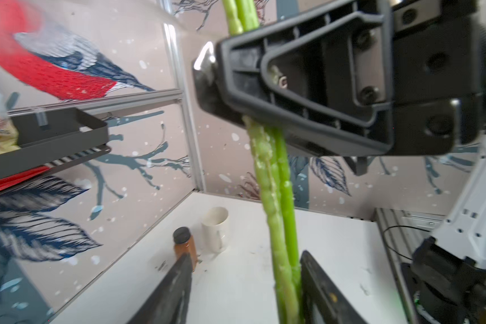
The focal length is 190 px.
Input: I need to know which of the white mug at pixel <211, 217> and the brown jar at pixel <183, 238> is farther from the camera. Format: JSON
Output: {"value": "white mug"}
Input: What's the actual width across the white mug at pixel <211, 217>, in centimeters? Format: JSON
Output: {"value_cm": 7.1}
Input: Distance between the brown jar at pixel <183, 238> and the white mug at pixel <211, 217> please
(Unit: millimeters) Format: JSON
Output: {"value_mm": 113}
